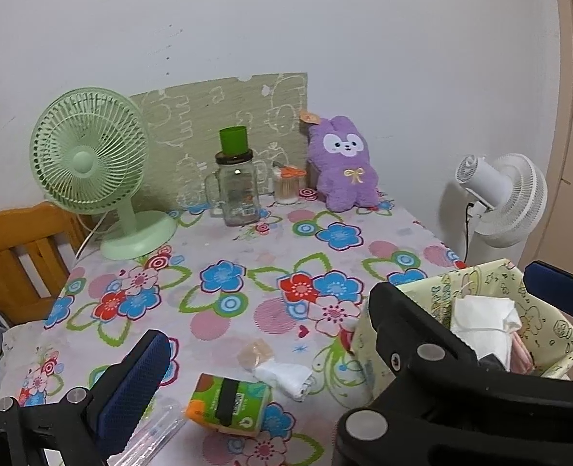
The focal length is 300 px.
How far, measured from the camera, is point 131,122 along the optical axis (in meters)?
0.385

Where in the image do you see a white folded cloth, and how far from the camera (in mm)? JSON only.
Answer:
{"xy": [284, 376], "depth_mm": 270}

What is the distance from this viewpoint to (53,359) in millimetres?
298

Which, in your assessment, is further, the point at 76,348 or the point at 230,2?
the point at 230,2

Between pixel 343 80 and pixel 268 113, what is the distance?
0.641ft

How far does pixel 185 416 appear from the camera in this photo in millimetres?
251

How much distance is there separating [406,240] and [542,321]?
0.307 m

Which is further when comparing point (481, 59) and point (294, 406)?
point (481, 59)

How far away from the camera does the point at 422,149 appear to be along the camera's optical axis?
760mm

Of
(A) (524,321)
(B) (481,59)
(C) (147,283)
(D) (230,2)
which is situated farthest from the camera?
(B) (481,59)

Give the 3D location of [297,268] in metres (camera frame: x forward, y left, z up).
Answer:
(0.458, -0.016, -0.055)

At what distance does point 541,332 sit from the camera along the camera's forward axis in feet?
0.709

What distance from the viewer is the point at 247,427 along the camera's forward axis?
22.3 cm

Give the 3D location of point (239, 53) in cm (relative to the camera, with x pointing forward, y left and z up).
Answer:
(54.8, 10.1, 38.4)

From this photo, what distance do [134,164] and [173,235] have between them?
0.630 feet

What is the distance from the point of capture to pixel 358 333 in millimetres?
282

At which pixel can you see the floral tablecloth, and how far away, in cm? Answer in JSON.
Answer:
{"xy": [241, 249], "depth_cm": 51.4}

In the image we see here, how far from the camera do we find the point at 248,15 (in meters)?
0.508

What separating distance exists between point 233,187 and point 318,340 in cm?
32.7

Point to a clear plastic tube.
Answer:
(150, 439)

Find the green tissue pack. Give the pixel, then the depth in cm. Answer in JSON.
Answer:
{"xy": [229, 404], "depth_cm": 24.4}
